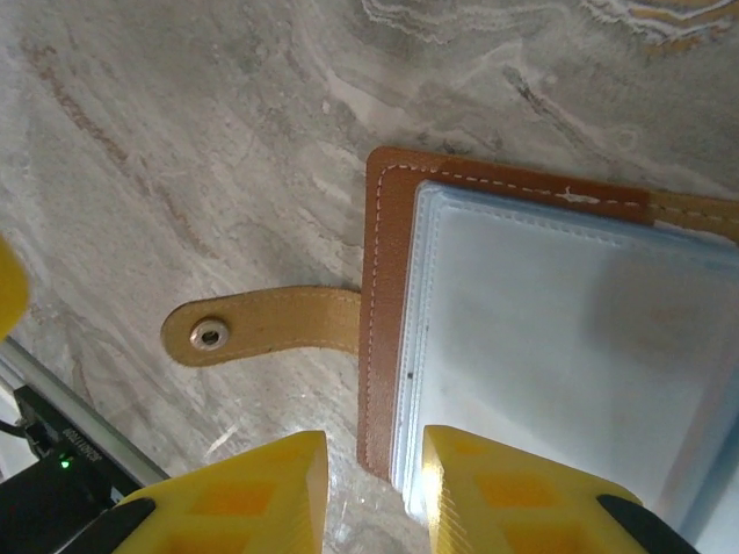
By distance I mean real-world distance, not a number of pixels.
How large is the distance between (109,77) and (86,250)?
0.313ft

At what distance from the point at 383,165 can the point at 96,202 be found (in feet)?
0.50

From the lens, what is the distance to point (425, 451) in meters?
0.09

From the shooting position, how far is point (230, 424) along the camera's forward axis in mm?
199

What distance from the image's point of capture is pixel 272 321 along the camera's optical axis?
13.0 cm

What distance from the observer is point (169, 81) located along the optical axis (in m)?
0.14

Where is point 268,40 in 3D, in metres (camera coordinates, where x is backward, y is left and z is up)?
(-0.115, 0.026, 0.060)

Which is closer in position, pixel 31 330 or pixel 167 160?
pixel 167 160

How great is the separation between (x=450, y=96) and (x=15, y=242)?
288 mm

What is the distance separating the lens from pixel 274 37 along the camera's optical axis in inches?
4.47

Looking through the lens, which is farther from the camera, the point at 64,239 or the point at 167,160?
the point at 64,239

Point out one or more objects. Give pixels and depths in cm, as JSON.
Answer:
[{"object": "tan strap", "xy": [265, 324], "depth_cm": 12.9}, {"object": "round metal snap", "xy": [208, 335], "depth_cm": 11.9}]

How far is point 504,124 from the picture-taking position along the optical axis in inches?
3.55

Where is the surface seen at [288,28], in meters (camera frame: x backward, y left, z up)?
(-0.110, 0.020, 0.061)

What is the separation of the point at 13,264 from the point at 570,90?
0.350 ft

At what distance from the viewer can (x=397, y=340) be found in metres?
0.12

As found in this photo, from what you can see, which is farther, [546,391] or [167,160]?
[167,160]

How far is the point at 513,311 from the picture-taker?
0.09m
